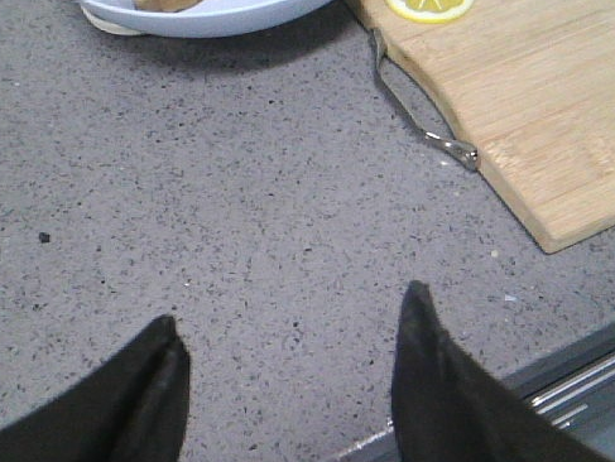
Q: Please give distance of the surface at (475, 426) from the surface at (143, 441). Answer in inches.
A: 1.9
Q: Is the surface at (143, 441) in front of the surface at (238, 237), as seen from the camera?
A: yes
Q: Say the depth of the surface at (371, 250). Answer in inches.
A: 12.5
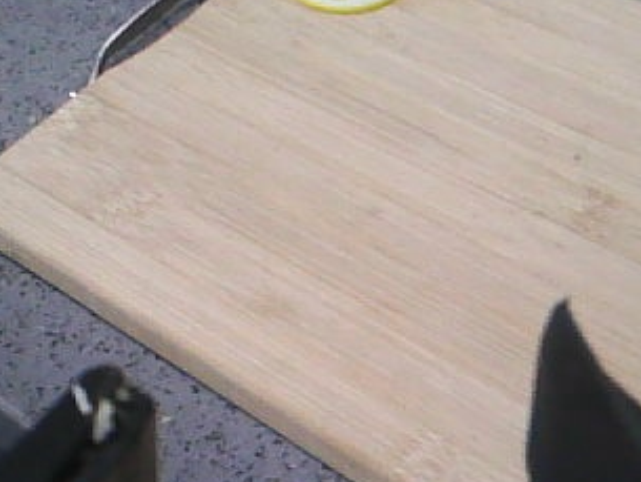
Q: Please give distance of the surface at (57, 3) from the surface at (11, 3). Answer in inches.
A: 0.8
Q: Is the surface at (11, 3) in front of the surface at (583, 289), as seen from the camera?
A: no
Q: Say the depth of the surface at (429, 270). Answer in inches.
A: 13.3
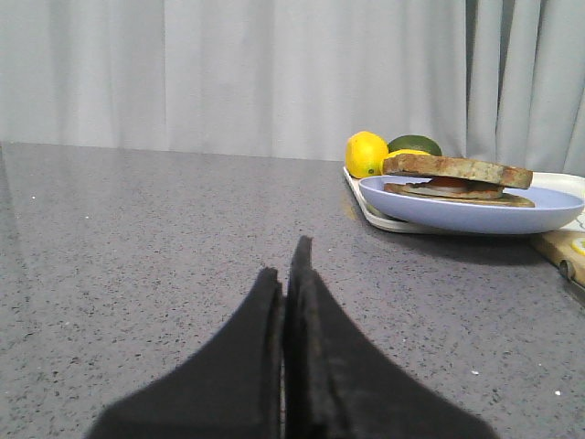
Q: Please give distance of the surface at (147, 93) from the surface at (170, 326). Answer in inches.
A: 22.0
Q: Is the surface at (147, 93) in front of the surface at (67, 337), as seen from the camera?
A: no
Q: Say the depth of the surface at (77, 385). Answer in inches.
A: 9.3
